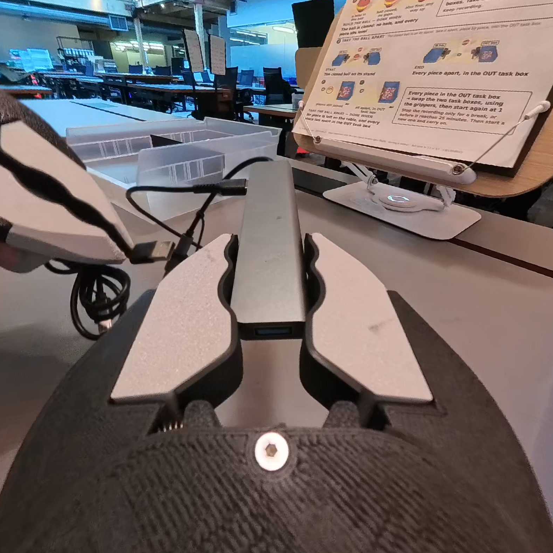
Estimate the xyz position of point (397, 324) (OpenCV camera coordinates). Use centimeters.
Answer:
(3.4, 1.3, 8.2)

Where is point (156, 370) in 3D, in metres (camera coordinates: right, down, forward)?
(-0.029, 0.022, 0.069)

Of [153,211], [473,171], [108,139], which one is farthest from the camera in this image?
[108,139]

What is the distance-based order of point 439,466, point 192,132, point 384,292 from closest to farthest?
point 439,466
point 384,292
point 192,132

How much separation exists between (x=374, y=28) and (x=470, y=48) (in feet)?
0.445

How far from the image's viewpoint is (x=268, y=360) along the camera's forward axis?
21.6 cm

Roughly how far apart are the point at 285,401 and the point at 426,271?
0.752 feet

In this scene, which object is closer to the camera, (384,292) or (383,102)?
(384,292)

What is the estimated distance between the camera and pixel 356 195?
513 mm

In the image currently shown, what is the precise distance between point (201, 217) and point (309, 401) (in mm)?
177

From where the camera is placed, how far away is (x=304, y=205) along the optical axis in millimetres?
465

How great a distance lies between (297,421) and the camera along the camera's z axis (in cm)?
18.1

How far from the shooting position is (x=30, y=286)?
26.6cm

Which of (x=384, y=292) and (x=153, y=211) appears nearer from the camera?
(x=384, y=292)

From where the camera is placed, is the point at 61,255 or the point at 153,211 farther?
the point at 153,211

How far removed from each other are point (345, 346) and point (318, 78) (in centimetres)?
47.0

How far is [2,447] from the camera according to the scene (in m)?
0.160

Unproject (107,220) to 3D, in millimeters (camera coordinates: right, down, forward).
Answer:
(-101, -34, 164)

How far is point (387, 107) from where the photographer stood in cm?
35.3

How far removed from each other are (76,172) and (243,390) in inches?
6.78

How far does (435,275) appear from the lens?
0.317 meters

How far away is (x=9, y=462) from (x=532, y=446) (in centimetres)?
29.2

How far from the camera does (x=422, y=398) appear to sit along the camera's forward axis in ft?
0.214
